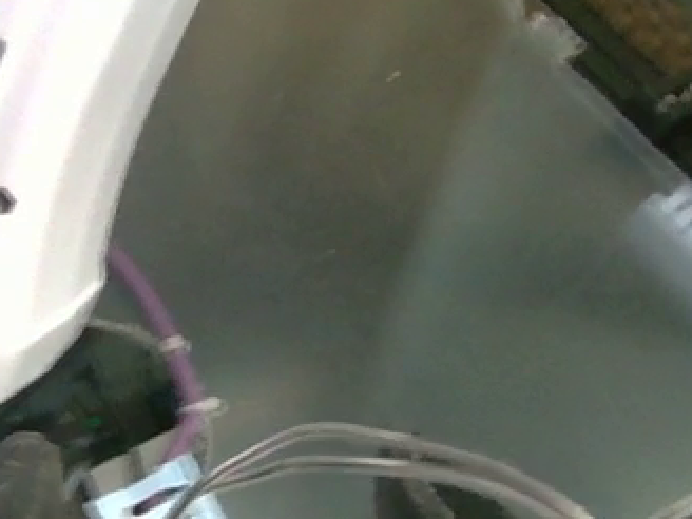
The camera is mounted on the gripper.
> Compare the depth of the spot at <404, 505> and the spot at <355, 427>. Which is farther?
The spot at <355, 427>.
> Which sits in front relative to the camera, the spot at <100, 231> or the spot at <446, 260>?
The spot at <100, 231>.
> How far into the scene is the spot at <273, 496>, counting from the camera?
Approximately 33.5 centimetres.
